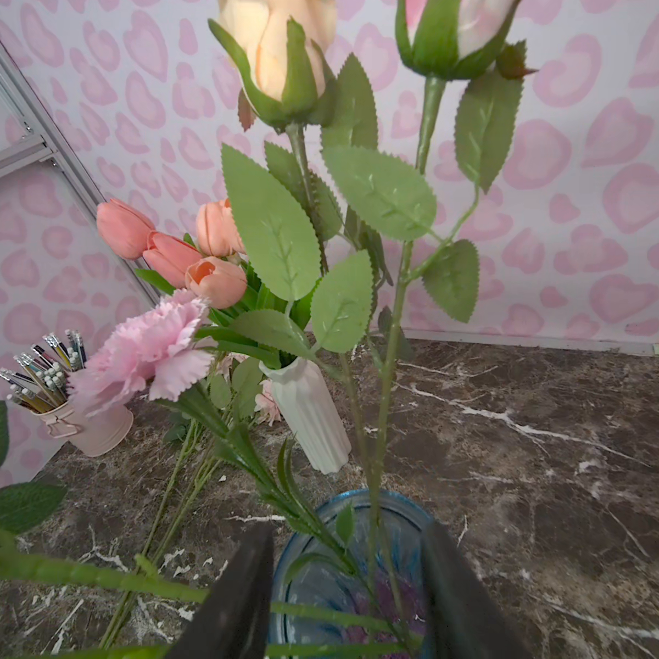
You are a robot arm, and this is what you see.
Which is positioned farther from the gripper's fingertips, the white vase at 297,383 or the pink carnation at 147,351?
white vase
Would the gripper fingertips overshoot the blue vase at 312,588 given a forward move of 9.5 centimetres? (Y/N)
Y.
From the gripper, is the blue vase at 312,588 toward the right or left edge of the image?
left
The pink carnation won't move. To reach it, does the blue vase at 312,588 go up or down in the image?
up
